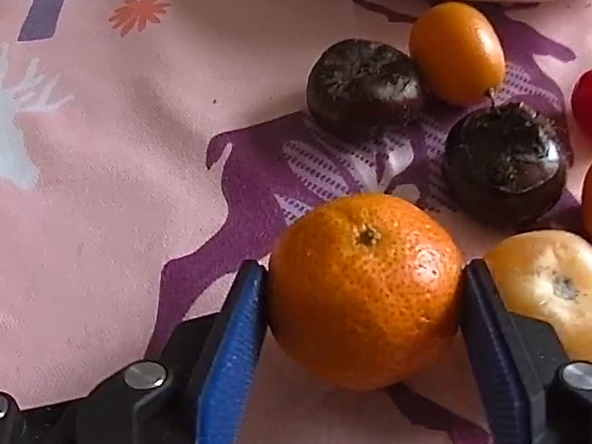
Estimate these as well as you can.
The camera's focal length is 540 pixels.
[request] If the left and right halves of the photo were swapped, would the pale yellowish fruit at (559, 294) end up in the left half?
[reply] yes
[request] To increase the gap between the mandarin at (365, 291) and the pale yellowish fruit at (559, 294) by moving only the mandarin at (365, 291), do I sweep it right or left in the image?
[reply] left
